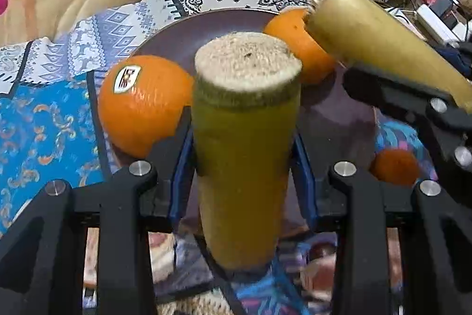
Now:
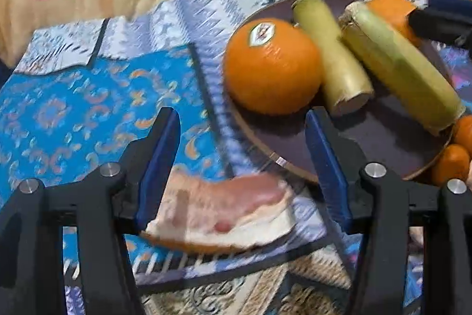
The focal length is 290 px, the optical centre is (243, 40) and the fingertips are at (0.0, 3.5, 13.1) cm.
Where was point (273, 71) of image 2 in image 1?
[137, 118]
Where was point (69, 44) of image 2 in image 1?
out of view
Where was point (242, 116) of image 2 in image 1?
[118, 157]
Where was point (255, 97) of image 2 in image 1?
[124, 142]
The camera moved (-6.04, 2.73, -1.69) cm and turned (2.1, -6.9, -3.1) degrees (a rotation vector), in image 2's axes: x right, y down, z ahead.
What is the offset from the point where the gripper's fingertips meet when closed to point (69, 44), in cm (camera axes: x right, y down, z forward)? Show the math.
Same point in image 1: out of view, so can't triangulate
Estimated depth ~ 29.4 cm
Right of the camera ~ -20.3 cm
Down from the camera ~ 0.5 cm
From the fingertips = (right, down, depth) - fingertips = (-20.3, 0.5, 29.4) - (0.0, 3.5, 13.1) = (-20.3, -3.0, 16.3) cm
Would the fingertips close on that exact spot? no
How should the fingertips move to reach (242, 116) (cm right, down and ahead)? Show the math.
Same point in image 1: (118, 157)
Lens distortion: too large to triangulate
Estimated depth ~ 18.2 cm
Right of the camera = (x - centre x) * depth / focal length = (242 - 243) * 18.2 / 290 = -0.1 cm
Down from the camera = (y - centre y) * depth / focal length = (116 - 40) * 18.2 / 290 = 4.8 cm
From the fingertips = (right, down, depth) - fingertips = (-0.1, 4.8, 18.2) - (0.0, 3.5, 13.1) = (-0.1, 1.3, 5.1) cm
Would the fingertips close on that exact spot? no
